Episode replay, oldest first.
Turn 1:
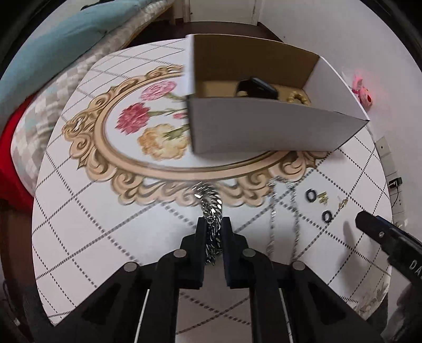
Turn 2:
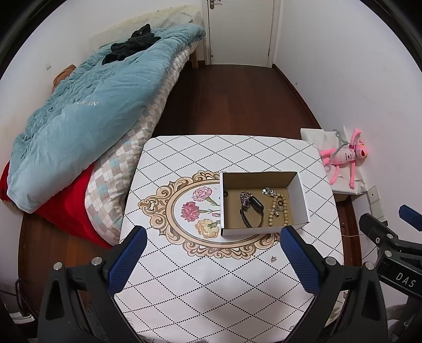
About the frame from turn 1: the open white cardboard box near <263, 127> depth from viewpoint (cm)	11.6
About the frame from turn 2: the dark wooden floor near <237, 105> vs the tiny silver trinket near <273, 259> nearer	tiny silver trinket
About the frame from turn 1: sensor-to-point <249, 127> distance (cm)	11.7
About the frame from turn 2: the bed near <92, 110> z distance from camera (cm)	34.6
